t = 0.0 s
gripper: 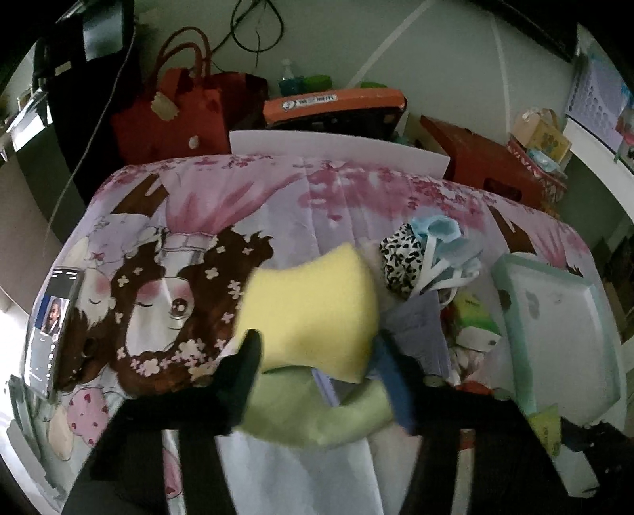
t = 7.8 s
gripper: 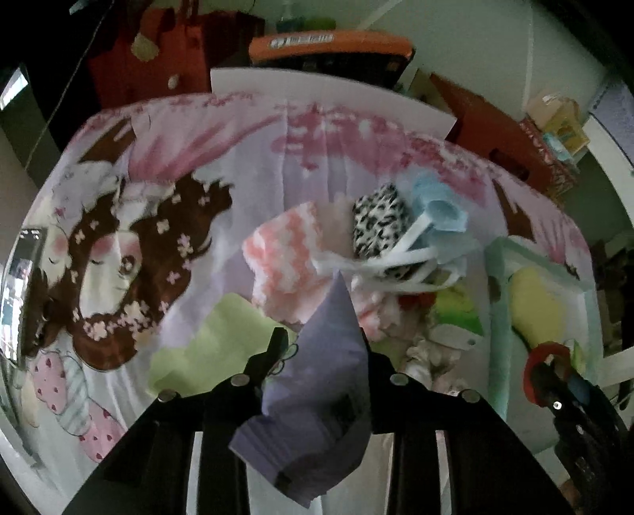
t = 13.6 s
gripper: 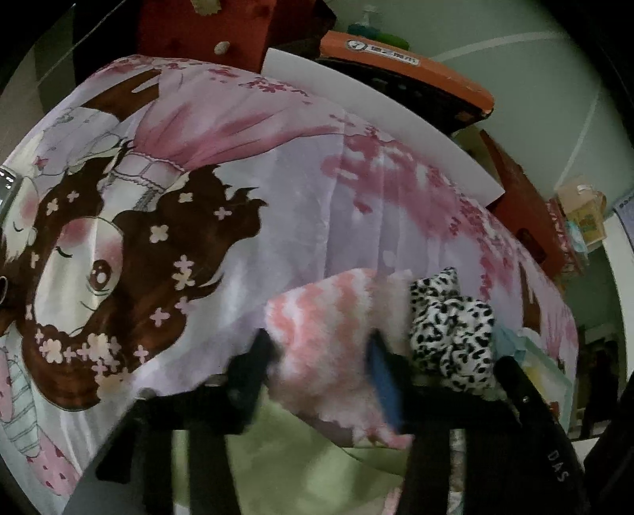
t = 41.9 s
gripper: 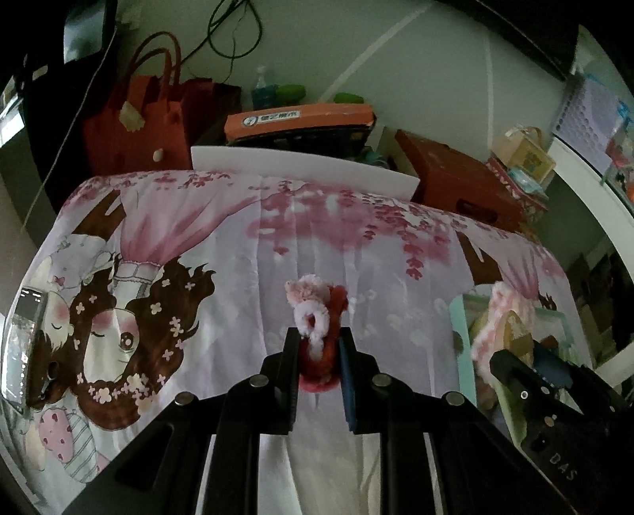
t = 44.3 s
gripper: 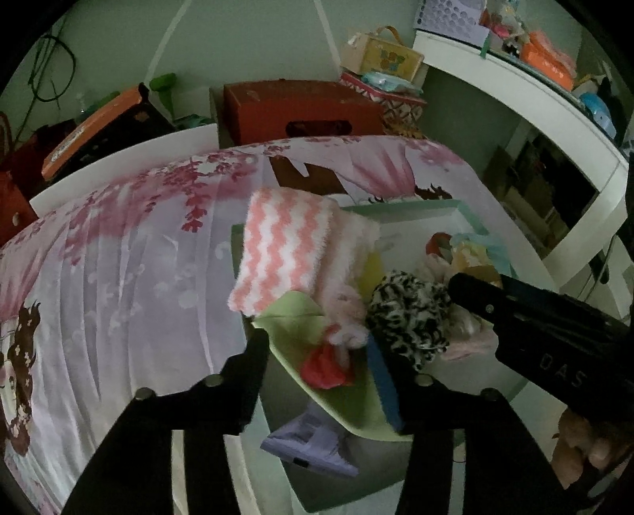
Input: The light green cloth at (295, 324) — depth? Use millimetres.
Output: 144 millimeters
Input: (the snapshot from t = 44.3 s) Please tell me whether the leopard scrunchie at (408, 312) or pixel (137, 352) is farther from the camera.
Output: pixel (137, 352)
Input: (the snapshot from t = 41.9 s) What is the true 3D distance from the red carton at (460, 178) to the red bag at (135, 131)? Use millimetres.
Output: 677 millimeters
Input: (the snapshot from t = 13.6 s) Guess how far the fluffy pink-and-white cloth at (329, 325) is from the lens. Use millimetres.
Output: 111 millimeters
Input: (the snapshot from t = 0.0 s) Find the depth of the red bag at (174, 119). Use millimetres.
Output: 347 millimeters
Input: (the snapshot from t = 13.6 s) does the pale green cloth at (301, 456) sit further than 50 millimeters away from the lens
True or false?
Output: true
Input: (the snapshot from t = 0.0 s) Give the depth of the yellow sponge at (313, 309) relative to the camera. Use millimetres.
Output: 131 millimeters
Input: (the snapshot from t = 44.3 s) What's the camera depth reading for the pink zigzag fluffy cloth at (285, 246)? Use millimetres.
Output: 146 millimeters
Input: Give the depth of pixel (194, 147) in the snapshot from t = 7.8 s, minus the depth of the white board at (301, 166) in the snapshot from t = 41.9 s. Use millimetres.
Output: -155 millimeters
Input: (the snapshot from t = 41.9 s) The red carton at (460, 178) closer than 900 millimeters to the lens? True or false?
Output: true
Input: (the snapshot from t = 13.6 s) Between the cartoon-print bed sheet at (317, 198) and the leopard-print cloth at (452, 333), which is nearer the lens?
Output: the leopard-print cloth
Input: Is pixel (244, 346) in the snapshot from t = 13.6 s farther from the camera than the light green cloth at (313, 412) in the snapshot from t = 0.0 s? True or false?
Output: false
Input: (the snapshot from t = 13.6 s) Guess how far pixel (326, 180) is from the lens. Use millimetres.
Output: 190 millimeters
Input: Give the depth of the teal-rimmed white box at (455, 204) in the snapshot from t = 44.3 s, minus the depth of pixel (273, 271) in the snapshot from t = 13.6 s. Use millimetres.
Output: 141 millimeters
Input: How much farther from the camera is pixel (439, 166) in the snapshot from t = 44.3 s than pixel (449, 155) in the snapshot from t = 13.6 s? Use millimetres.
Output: 104 millimeters
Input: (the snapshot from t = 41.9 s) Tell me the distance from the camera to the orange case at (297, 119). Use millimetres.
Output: 318 millimeters
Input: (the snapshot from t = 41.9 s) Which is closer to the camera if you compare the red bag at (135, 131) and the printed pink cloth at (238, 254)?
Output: the printed pink cloth
